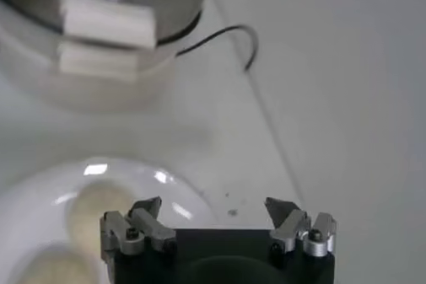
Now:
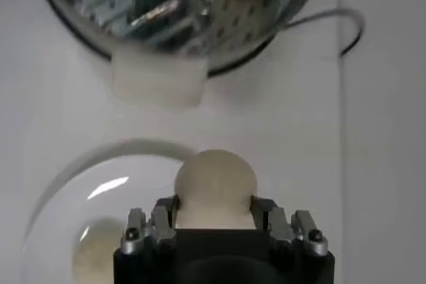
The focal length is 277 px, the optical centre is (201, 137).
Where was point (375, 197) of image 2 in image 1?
[348, 143]
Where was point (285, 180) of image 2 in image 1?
[266, 133]
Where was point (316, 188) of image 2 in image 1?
[296, 138]
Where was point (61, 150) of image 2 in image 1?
[9, 121]
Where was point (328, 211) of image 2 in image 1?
[314, 157]
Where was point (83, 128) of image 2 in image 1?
[37, 96]
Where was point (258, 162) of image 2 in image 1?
[235, 118]
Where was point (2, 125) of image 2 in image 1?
out of view
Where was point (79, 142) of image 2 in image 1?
[33, 111]
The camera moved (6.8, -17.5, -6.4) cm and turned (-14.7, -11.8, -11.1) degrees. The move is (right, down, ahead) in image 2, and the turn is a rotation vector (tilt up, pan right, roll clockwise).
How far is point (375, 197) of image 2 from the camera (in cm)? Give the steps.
Same point in image 1: (348, 143)
Lens distortion: small
With the camera's turn undone = (348, 143) rotated by (14.7, 11.8, 11.1) degrees = (437, 106)
Disparity in y = 106 - 197 = -91 px
Pixels from centre = 106 - 137 = -31 px
Depth = (focal length × move down - pixels from centre × move ahead) / disparity = (277 × (-17.5) - (-31) × (-6.4)) / (-91) = (-4847.5 - 198.4) / (-91) = -5045.9 / (-91) = 55.4 cm
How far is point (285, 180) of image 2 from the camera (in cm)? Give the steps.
Same point in image 1: (266, 133)
Lens distortion: small
With the camera's turn undone = (266, 133) rotated by (14.7, 11.8, 11.1) degrees = (340, 77)
Disparity in y = 77 - 180 = -103 px
Pixels from centre = 77 - 137 = -60 px
Depth = (focal length × move down - pixels from centre × move ahead) / disparity = (277 × (-17.5) - (-60) × (-6.4)) / (-103) = (-4847.5 - 384) / (-103) = -5231.5 / (-103) = 50.8 cm
